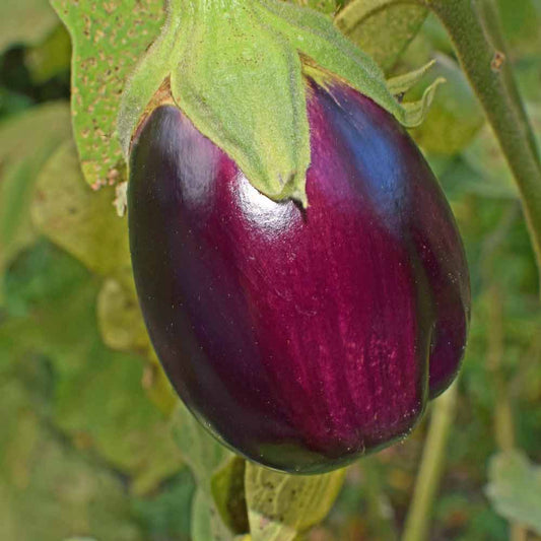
(1) Tell me if the eggplant at (298, 284) would slide into a 6 centimetres opening without touching the sides.
Solution: No
(2) Checking: how far is the eggplant at (298, 284) from my camera right now?
Solution: About 45.9 centimetres
